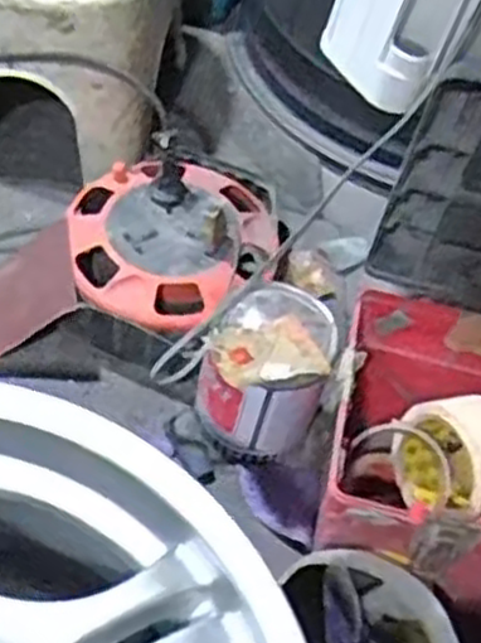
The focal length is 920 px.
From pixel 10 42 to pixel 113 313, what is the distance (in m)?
0.267

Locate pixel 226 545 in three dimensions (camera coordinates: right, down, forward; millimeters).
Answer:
(-9, 130, 539)

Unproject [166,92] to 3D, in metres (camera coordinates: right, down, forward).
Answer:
(-0.082, -0.253, 1.020)

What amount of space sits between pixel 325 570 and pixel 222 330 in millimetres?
195

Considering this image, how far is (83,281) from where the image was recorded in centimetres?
80.4

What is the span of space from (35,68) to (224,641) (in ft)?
1.781

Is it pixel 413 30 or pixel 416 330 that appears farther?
pixel 416 330

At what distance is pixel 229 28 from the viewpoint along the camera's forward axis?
3.680ft

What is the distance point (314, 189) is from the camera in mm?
989

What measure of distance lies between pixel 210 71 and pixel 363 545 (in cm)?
62.8

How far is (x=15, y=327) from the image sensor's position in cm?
80.5

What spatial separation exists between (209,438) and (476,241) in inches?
10.77

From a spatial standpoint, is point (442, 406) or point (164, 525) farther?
point (442, 406)

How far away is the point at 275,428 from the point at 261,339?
8.7 cm

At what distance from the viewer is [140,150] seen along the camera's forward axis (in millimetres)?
918

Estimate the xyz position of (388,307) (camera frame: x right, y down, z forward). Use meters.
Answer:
(0.116, -0.011, 0.740)

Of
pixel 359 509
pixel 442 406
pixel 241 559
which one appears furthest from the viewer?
pixel 442 406

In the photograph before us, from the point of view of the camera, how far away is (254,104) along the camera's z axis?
1.050 metres

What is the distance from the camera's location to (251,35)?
1.070 m

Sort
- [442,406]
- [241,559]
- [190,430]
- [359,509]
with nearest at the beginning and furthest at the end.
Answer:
[241,559] → [359,509] → [442,406] → [190,430]

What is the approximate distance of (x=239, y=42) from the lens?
1.100m

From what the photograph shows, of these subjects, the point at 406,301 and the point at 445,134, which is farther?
the point at 406,301

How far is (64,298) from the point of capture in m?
0.793
